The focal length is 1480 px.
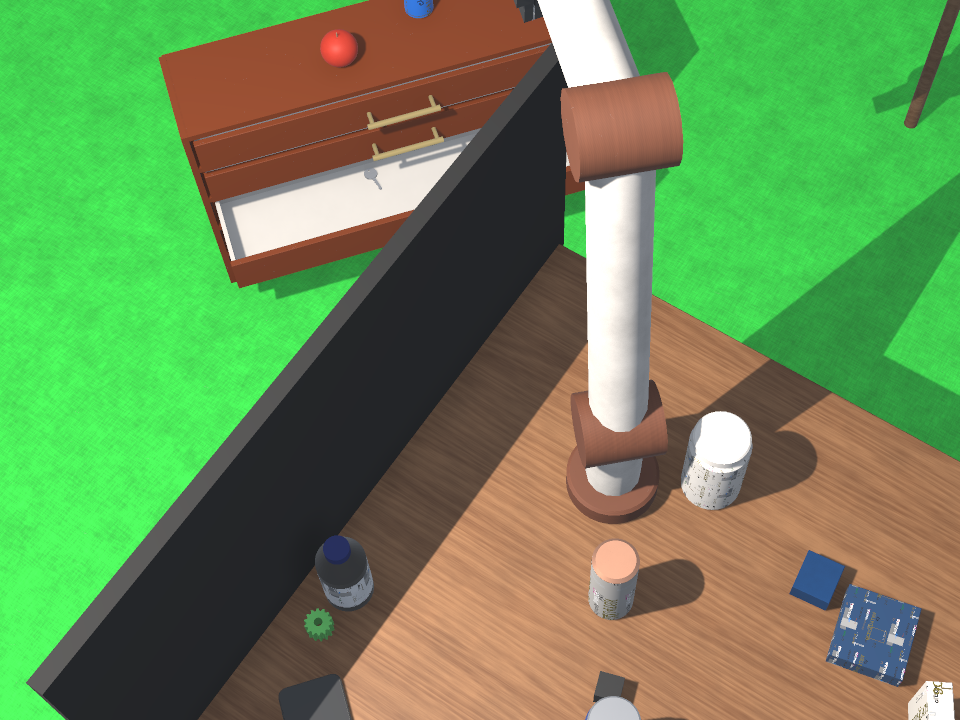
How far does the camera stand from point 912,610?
170.8 centimetres

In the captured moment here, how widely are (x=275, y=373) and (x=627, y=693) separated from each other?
1.413 meters

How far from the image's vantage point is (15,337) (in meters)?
3.002

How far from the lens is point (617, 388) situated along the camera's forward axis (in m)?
1.576

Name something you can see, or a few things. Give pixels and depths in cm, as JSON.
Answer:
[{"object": "block", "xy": [817, 580], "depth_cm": 173.0}]

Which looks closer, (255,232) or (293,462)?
(293,462)

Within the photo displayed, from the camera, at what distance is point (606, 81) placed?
4.351 feet

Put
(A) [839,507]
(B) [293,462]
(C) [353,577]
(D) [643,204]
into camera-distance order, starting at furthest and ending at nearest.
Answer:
(A) [839,507], (C) [353,577], (B) [293,462], (D) [643,204]

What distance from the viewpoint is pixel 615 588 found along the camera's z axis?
5.388ft

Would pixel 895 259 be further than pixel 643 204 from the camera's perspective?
Yes

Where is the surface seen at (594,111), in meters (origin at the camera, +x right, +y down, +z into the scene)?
(0.100, -0.217, 1.293)

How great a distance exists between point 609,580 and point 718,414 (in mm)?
239

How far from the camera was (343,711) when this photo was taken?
5.561ft

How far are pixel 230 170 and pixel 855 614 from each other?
1487 mm

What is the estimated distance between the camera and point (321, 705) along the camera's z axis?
66.89 inches

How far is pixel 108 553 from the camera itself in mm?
2775

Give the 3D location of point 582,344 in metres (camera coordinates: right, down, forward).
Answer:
(0.133, -0.020, 1.919)

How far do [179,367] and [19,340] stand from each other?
33.9 centimetres
